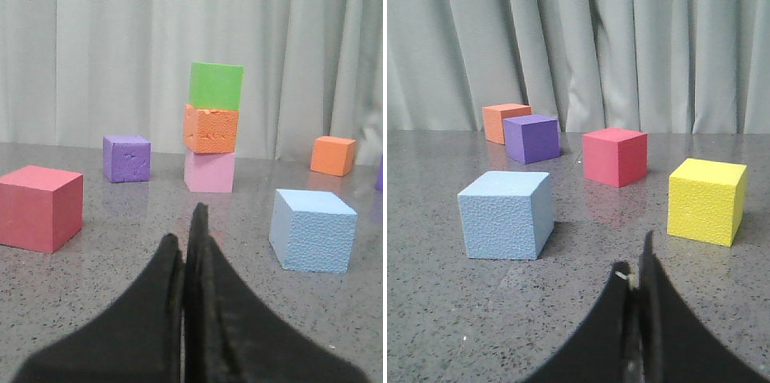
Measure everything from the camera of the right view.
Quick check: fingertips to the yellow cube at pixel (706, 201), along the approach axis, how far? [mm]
221 mm
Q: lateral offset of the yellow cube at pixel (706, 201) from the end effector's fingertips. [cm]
Right: 6.3 cm
